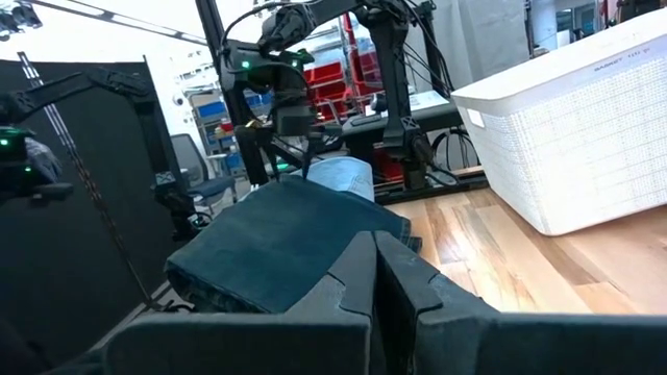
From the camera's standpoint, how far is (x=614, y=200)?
452 mm

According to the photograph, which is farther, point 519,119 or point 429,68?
point 429,68

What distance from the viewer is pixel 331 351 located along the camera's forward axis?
0.035 m

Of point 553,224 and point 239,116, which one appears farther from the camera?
point 239,116

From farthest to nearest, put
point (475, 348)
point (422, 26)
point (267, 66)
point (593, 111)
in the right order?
1. point (422, 26)
2. point (267, 66)
3. point (593, 111)
4. point (475, 348)

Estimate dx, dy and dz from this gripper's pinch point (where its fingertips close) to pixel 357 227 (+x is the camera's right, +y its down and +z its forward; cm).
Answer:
(2.3, 4.1, 42.0)

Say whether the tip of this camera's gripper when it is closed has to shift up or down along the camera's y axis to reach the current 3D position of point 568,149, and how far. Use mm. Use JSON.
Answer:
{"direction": "up", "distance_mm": 70}

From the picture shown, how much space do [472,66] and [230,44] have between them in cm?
200.3

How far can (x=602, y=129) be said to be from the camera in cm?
42.1

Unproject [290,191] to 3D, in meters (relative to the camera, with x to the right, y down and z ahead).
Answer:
(-0.081, 0.003, 0.598)

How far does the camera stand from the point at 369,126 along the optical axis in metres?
1.125

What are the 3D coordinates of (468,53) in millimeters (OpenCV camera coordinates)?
(830, -854, 2120)

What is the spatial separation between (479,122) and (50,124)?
2.648 metres

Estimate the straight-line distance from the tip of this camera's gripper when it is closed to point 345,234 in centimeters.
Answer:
40.9

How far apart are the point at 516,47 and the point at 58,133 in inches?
118.82

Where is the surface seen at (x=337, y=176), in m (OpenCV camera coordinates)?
(0.001, -0.025, 0.677)

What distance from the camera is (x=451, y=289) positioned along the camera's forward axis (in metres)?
0.067

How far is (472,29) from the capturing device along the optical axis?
2.088 metres

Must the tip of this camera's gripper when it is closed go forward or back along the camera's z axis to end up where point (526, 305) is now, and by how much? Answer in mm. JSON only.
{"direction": "forward", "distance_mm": 264}

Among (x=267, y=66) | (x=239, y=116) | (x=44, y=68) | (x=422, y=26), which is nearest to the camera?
(x=267, y=66)

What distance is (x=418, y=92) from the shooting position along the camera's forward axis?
5.114 ft

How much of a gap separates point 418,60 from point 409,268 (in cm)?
159.8

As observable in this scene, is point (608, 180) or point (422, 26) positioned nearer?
point (608, 180)

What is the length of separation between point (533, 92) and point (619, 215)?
21.8 cm

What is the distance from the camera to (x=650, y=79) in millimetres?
399

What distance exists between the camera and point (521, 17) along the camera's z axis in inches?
82.48

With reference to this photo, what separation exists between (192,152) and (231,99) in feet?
9.982
